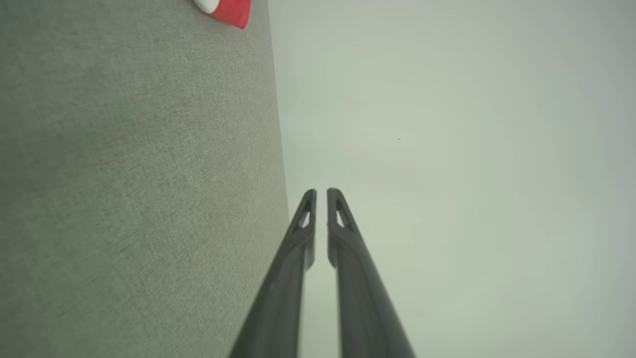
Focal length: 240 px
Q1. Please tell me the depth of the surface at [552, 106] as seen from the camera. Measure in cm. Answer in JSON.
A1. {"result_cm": 39.1}

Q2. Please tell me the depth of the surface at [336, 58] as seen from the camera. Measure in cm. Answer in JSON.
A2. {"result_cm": 43.8}

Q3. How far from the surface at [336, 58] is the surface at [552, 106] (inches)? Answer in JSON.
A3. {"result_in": 15.1}

